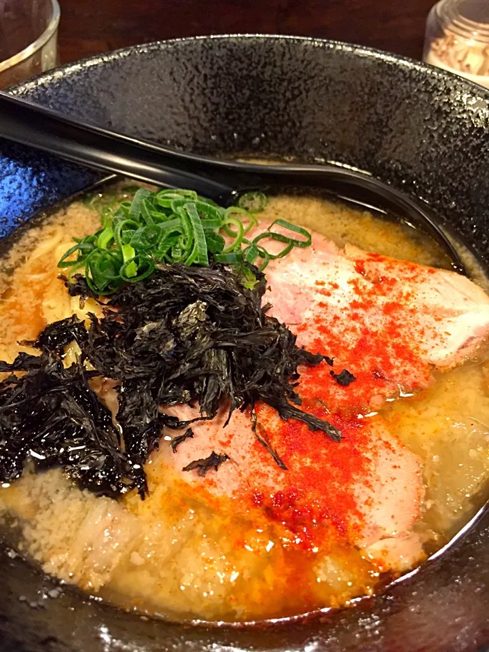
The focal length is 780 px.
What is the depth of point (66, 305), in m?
0.259
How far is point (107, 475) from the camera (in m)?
0.224
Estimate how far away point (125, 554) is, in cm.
21.5
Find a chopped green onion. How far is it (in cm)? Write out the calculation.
Location: (174, 238)
Opposite edges: (64, 254), (304, 229)
Span in pixels = √((304 - 64)² + (254 - 229)²) = 241 px
Physical span ≈ 8.2 cm
Distance from the camera = focal length · physical span / span in pixels = 780 · 8.2 / 241 = 26.5 cm
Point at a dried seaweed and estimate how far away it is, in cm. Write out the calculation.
Location: (206, 464)
Opposite edges: (182, 470), (228, 456)
Span in pixels = √((228 - 182)² + (470 - 456)²) = 48 px
Physical span ≈ 1.4 cm
Distance from the camera = focal length · physical span / span in pixels = 780 · 1.4 / 48 = 22.8 cm
